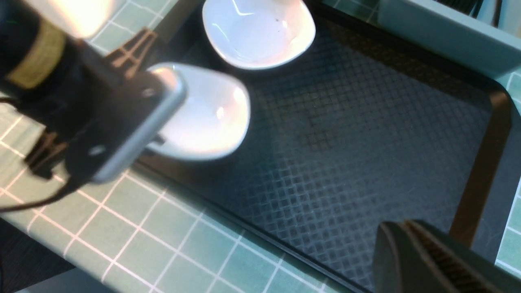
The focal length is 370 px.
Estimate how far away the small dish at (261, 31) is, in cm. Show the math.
Physical span: about 12.7 cm
Edges: (206, 34), (314, 34)
Span in the image = 314 - 206 = 108 px
Distance from the camera = focal length * physical span / span in the image = 370 * 12.7 / 108 = 43.5 cm
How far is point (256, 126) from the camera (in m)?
0.427
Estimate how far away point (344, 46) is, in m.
0.475
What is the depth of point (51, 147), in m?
0.278
